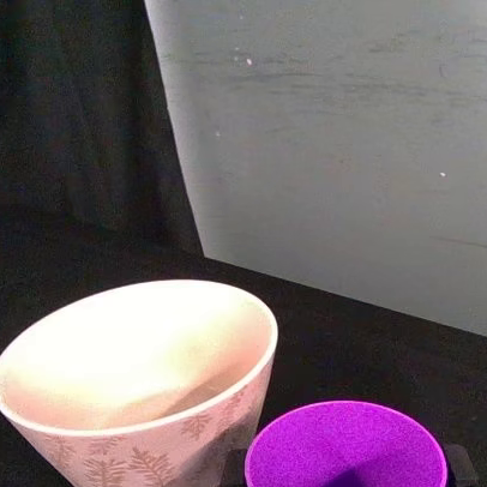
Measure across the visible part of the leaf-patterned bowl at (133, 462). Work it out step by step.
Physical size ≈ 12.8 cm
Edges: (60, 472), (241, 290)
Size in the image = sqrt((241 - 60)^2 + (472 - 290)^2) = 257 px
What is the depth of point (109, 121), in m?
0.755
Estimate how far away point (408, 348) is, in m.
0.353
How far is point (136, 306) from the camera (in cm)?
28.5
